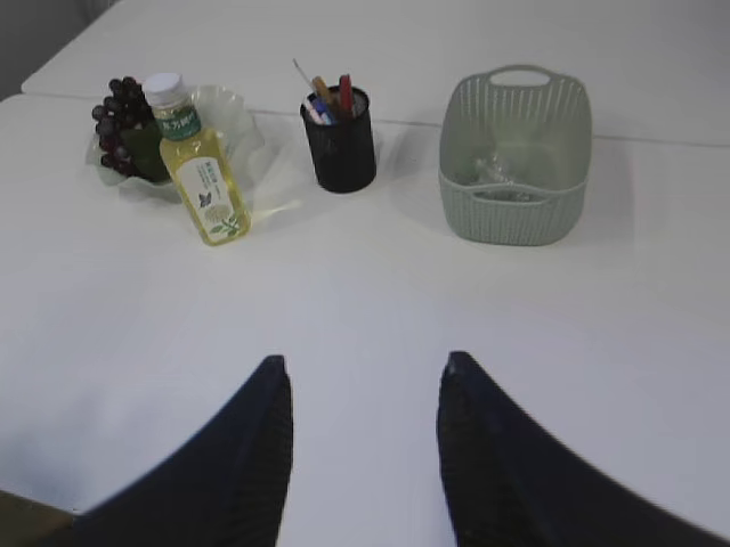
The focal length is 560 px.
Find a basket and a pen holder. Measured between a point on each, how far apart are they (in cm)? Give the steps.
Basket: pixel (516, 141), depth ≈ 72.0 cm
Pen holder: pixel (340, 147), depth ≈ 64.9 cm
Offset across the image ≈ 22.3 cm
Depth offset = 72.0 − 64.9 = 7.1 cm
Distance = √(offset across the image² + depth offset²) = √(22.3² + 7.1²) = 23.4 cm
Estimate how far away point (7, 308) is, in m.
0.648
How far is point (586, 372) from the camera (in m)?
0.503
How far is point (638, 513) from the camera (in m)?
0.065
